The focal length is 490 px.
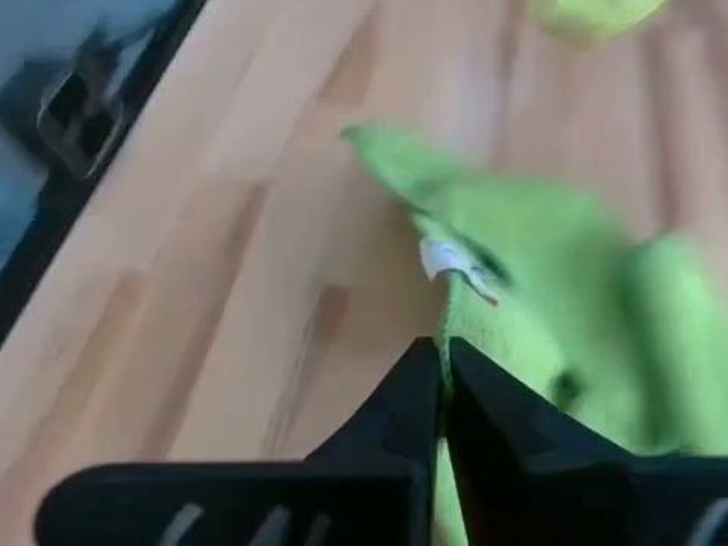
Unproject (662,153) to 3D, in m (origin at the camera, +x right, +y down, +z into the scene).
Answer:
(0.183, -0.073, 0.290)

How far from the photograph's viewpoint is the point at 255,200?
0.268 metres

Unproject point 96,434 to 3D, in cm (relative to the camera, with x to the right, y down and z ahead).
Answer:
(-11.2, 6.8, 20.9)

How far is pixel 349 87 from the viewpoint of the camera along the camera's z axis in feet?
1.024

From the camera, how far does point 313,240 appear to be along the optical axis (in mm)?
257

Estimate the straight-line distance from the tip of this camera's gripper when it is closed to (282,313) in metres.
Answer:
0.140

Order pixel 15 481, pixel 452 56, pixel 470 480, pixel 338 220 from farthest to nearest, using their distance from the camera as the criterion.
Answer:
pixel 452 56 > pixel 338 220 > pixel 15 481 > pixel 470 480

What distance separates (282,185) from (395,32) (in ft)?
0.495

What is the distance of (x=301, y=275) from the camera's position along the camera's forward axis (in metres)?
0.247

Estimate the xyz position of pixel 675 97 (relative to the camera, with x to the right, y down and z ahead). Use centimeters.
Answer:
(20.8, -11.7, 31.4)

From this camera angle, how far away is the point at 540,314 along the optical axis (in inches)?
8.89

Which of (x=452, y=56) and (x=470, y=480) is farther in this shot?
(x=452, y=56)

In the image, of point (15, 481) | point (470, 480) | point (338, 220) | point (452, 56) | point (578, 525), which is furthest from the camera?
point (452, 56)

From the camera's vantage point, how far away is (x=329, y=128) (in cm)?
29.5

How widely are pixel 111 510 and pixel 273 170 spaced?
255mm

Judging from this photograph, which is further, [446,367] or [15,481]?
[15,481]

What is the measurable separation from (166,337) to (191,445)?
0.170ft

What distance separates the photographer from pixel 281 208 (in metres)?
0.266

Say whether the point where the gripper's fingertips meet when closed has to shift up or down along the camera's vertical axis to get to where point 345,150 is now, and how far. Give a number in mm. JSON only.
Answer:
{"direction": "up", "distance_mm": 90}

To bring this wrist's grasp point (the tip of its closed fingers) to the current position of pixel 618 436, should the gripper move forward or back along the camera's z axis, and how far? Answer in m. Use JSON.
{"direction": "forward", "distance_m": 0.096}

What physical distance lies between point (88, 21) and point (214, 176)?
159mm

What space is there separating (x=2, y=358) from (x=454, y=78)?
0.291m

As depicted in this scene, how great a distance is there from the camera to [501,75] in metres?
0.320

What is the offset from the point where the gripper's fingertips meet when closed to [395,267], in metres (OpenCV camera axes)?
(0.000, -0.022, 0.141)

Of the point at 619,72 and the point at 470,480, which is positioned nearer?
the point at 470,480

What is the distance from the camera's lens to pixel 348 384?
221 mm

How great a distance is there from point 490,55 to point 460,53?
0.82 inches
